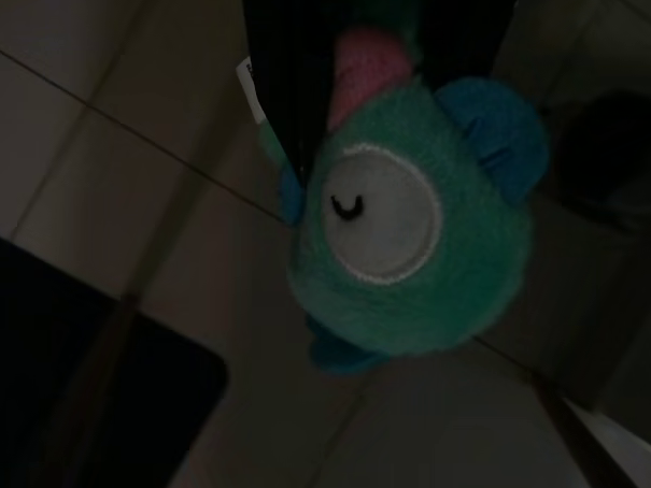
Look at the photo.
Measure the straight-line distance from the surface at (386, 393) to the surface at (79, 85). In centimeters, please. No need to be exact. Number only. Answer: 72
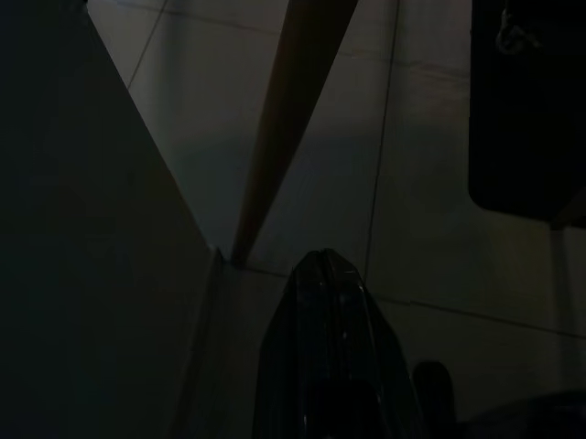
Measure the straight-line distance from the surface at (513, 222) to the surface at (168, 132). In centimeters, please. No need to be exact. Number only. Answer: 79
